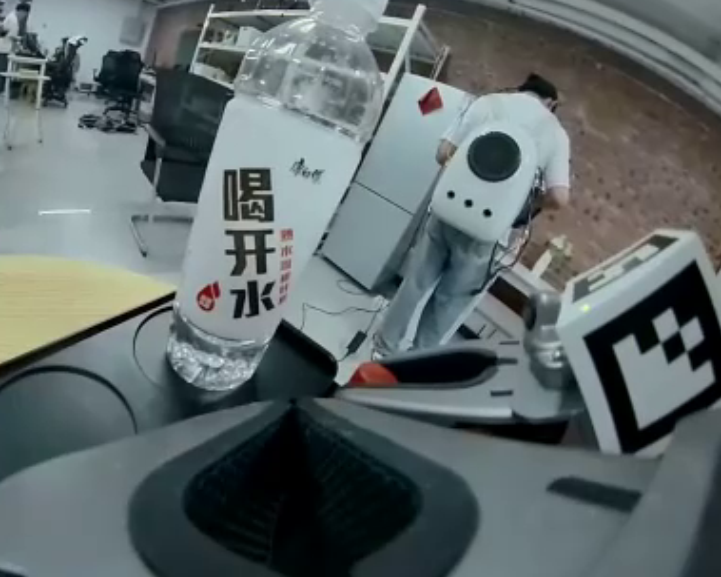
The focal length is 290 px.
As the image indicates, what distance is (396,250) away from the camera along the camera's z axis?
78.62 inches

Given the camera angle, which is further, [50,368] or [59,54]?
[59,54]

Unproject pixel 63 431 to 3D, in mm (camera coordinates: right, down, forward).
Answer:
(-133, 75, 84)

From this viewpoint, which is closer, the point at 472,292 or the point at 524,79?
the point at 472,292

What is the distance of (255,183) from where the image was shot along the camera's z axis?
0.311 ft

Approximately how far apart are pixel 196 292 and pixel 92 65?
642.8 cm

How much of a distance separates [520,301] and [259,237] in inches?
89.57

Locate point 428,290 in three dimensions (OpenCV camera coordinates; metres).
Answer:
(0.323, 0.011, 1.390)

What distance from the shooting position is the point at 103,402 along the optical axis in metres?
0.107

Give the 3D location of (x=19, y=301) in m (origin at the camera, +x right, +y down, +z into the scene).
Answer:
(-0.267, 0.021, 0.130)

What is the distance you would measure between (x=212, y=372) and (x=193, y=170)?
5.323ft

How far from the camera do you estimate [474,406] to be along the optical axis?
0.443 ft

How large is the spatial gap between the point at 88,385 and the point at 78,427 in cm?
2.5

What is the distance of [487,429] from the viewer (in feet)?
0.433

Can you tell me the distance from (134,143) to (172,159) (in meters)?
2.048

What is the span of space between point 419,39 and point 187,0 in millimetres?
4544

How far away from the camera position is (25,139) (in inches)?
51.22

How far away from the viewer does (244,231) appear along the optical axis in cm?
10.2

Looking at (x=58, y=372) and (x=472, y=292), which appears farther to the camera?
(x=472, y=292)

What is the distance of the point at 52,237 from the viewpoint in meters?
0.921

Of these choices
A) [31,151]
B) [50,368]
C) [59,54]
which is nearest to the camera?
[50,368]

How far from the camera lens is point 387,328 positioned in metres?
1.507

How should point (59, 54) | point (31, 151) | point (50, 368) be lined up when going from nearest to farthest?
point (50, 368), point (31, 151), point (59, 54)
